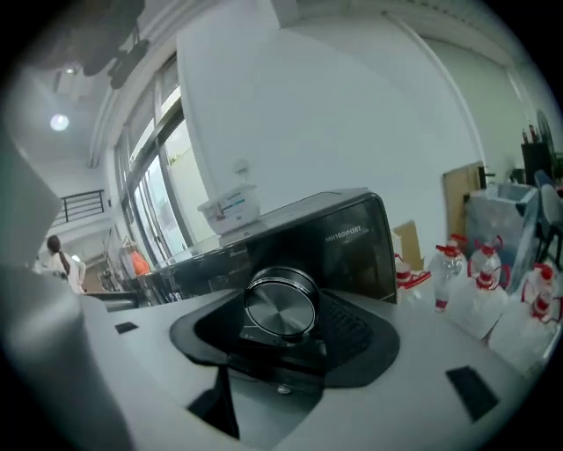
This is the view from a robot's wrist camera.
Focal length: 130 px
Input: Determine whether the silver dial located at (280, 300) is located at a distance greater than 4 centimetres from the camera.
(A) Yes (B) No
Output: A
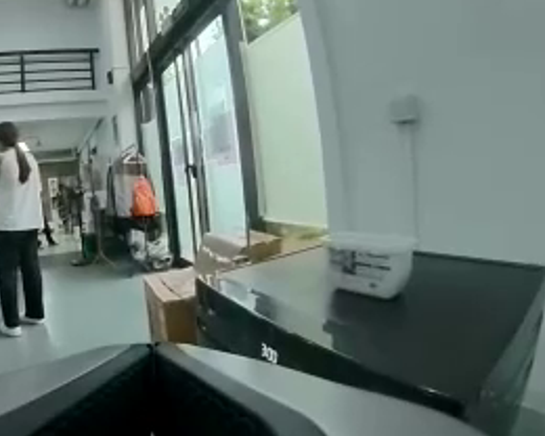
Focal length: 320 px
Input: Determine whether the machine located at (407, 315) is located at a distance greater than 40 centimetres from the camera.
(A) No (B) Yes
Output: B
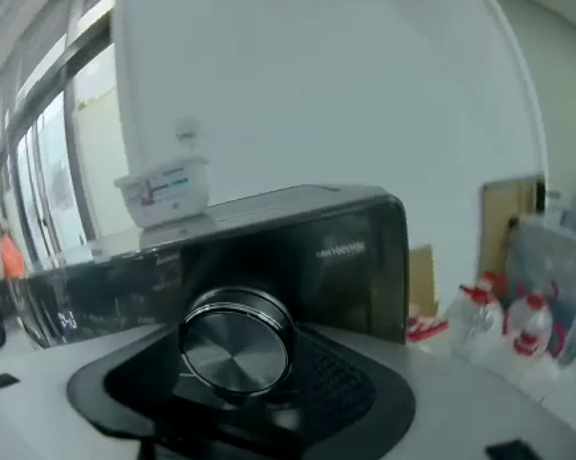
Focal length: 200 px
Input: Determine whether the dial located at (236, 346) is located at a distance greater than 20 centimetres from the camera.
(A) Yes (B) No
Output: B
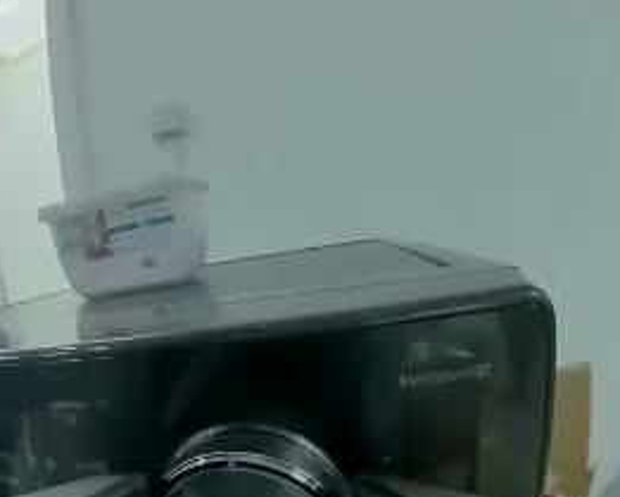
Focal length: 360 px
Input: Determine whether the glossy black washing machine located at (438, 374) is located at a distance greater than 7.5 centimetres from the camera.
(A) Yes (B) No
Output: A
